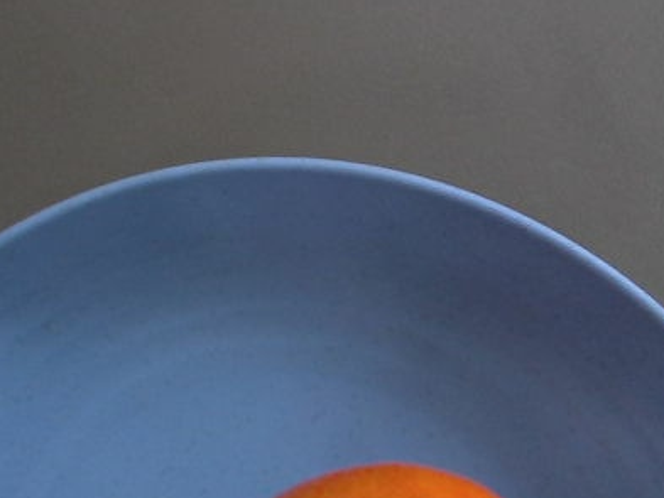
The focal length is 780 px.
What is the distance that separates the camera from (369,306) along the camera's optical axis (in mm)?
178

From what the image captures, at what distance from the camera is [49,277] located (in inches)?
6.83

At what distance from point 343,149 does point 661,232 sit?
78mm

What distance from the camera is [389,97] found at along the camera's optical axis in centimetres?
19.5

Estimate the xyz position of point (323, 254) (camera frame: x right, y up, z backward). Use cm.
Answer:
(-0.2, -0.1, -17.4)

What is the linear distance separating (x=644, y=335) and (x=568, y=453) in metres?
0.030

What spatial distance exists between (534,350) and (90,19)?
13.9cm

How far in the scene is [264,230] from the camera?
0.172 metres

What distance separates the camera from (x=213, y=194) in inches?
6.65

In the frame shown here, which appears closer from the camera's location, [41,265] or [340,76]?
[41,265]

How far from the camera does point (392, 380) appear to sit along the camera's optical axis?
180 millimetres

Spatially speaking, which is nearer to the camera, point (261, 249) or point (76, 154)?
point (261, 249)

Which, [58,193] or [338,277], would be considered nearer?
[338,277]

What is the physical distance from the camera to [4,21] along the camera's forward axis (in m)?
0.204

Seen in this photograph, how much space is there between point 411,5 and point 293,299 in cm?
8.1

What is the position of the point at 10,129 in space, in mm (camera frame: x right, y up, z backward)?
(-84, 32, -202)

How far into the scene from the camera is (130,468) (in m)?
0.186

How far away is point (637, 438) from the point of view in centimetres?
16.8

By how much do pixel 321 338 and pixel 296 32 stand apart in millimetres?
78

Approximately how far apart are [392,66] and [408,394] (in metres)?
0.080

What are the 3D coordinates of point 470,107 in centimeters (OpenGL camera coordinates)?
(3.4, 3.5, -19.2)
